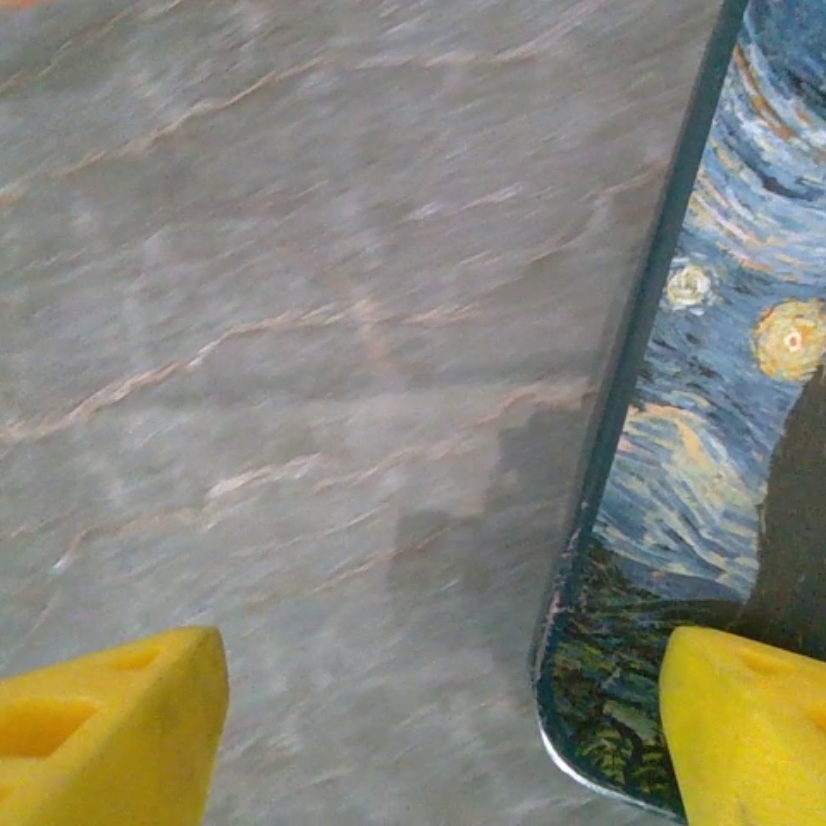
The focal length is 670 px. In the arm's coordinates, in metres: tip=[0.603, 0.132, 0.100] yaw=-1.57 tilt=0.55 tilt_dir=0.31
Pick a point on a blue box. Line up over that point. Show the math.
Blue box: pixel (816, 345)
Spot straight below the gripper: (504, 567)
Error right in the picture: about 0.050 m
Error up in the picture: about 0.044 m
Picture right, in the arm's axes = (cos(yaw), sin(yaw)) = (cos(-1.57), sin(-1.57)) = (0.001, -1.000)
Picture up, in the arm's axes = (-sin(yaw), cos(yaw)) = (1.000, 0.001)
Move = error right * picture right + error up * picture up = 0.050 * (0.001, -1.000) + 0.044 * (1.000, 0.001) = (0.044, -0.050) m
Target = tip + move = (0.603, 0.132) + (0.044, -0.050) = (0.647, 0.082) m
Distance to move = sqrt(0.044^2 + (-0.050)^2) = 0.067 m
Lined up before the move (within 0.02 m)? 0.067 >= 0.02, so no
